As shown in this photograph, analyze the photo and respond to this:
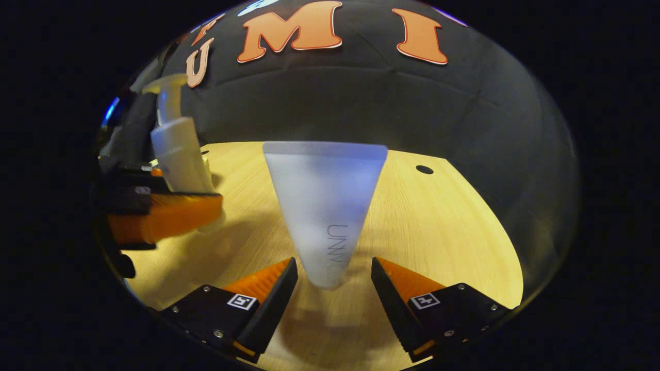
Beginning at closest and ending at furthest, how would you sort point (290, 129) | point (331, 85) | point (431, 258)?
point (431, 258) < point (331, 85) < point (290, 129)

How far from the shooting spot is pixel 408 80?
0.32 meters

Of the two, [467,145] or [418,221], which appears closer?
[418,221]

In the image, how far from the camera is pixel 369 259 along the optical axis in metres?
0.20

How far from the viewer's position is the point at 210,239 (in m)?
0.20

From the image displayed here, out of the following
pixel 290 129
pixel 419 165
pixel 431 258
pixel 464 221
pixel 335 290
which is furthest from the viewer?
pixel 290 129

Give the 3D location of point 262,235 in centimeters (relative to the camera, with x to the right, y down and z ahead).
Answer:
(-10.5, 7.6, 22.5)

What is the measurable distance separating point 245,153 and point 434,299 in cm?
60.8

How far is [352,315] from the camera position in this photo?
0.418 feet

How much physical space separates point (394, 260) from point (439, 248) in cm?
8.1

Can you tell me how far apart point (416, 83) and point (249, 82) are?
1.702 ft

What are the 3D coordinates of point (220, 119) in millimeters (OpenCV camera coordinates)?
(-459, -333, 507)

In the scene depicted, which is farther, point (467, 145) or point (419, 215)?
point (467, 145)

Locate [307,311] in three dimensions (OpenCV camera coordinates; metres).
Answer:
(-0.027, 0.148, 0.131)

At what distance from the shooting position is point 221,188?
32.8 centimetres

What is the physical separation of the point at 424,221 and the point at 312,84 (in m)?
0.48

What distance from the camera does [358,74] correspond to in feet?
1.12

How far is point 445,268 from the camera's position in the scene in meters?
0.17

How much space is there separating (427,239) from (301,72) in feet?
1.80

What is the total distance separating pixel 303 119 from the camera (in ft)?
1.58

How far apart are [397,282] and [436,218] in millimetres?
221

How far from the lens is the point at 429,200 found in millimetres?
304

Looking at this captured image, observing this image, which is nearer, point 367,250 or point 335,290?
point 335,290
